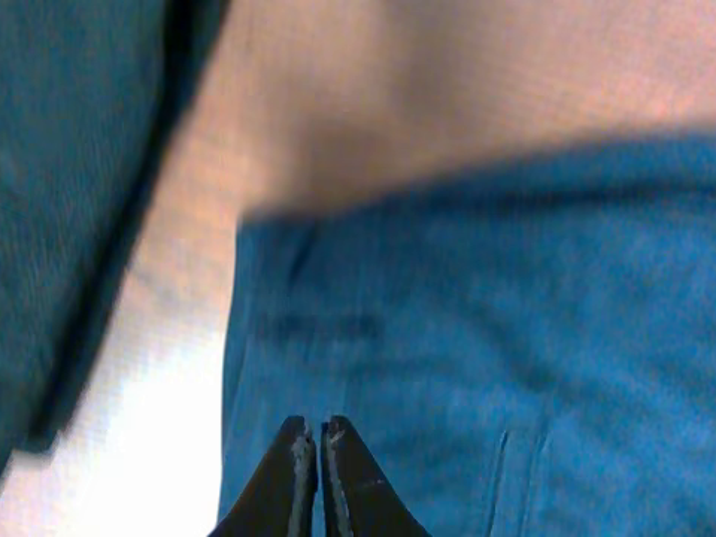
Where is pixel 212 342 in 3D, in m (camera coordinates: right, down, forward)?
(-0.058, 0.029, 0.188)

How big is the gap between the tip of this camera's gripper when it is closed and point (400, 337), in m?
0.105

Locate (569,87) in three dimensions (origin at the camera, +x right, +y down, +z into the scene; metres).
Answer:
(0.085, -0.074, 0.203)

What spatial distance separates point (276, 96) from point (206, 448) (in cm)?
14.3

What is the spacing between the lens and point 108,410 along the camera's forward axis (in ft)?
0.602

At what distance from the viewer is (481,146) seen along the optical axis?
0.199 m

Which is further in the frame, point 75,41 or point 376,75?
point 376,75

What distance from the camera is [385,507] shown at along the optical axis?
62mm

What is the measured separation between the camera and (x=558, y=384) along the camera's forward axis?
20.6 centimetres

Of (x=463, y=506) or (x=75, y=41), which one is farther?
(x=463, y=506)

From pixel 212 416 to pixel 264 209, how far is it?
8.5 centimetres

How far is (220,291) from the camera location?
18.8cm

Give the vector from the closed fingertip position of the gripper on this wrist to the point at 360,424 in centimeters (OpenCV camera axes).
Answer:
(0.9, 2.9, 10.2)

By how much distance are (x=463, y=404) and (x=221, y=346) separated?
100 millimetres

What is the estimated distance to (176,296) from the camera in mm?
186

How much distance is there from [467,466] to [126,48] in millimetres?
196

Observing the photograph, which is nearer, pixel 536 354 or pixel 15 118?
pixel 15 118

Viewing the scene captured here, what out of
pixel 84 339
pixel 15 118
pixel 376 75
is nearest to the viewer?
pixel 15 118

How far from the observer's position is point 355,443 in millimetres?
80

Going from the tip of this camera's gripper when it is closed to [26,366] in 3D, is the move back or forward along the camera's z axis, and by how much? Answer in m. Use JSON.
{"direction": "forward", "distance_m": 0.048}

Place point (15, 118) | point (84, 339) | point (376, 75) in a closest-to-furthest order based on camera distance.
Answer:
point (15, 118) → point (84, 339) → point (376, 75)

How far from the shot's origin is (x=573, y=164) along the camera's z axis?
20.4cm

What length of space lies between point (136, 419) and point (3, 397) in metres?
0.054

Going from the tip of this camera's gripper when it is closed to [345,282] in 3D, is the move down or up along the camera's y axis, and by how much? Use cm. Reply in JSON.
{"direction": "up", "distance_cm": 2.8}

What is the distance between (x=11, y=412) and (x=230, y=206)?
0.102 m

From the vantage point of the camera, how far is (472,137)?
199mm

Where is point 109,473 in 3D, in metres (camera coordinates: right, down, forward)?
(-0.099, 0.082, 0.184)
